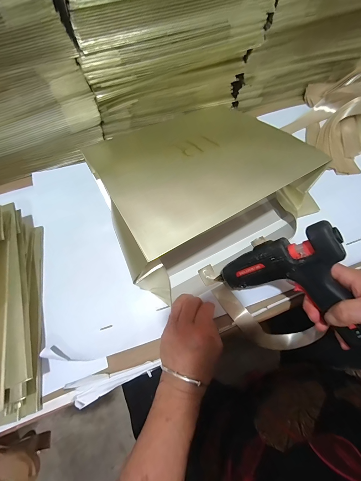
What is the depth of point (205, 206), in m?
0.379
